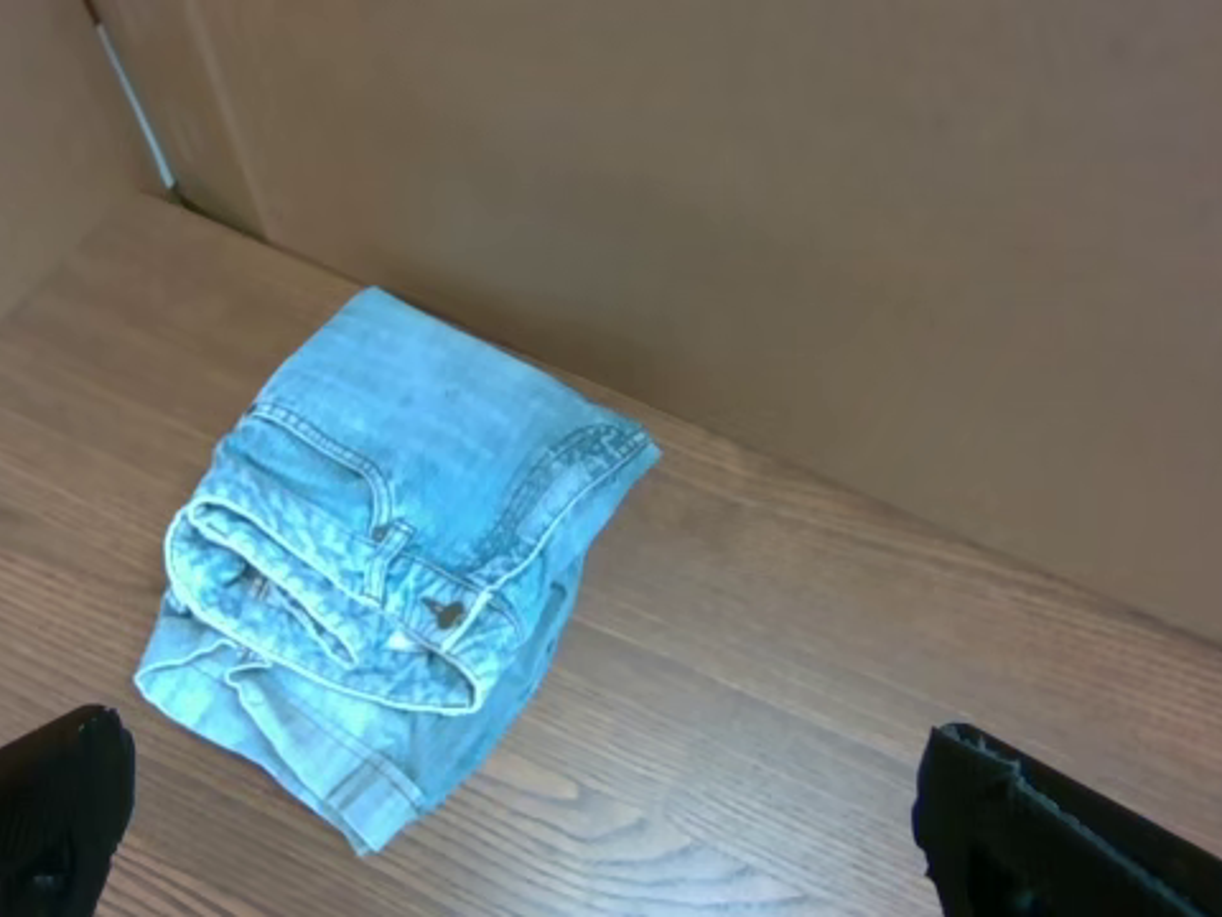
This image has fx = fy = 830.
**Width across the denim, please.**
8.4 inches

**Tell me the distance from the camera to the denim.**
18.9 inches

